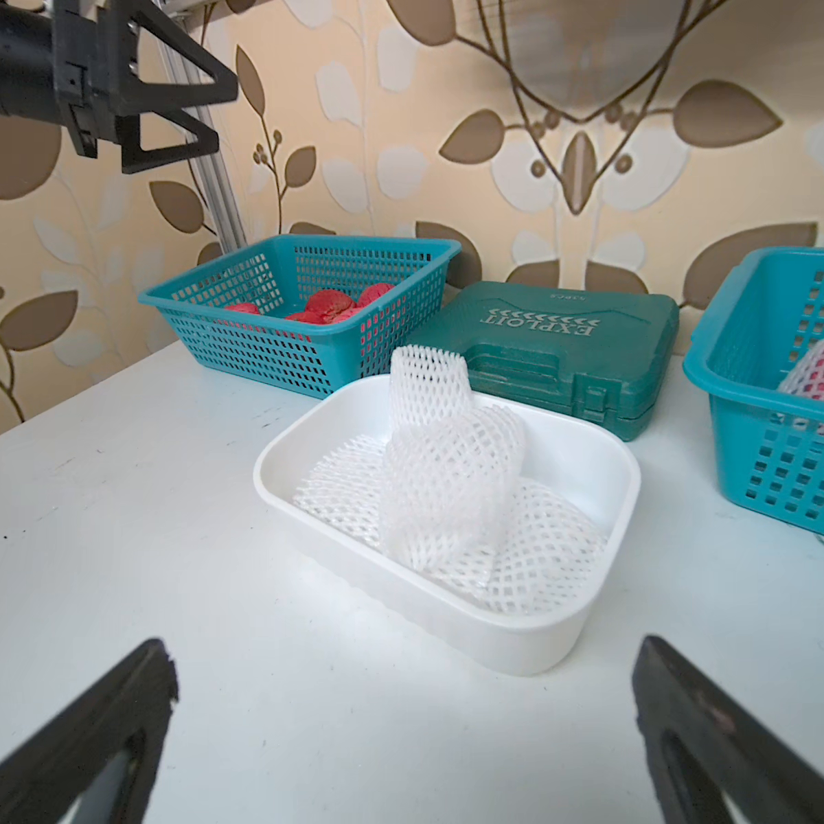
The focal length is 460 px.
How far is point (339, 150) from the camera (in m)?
0.649
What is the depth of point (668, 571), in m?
0.294
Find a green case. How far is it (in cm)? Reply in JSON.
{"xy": [560, 350], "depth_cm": 43.0}
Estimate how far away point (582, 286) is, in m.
0.556
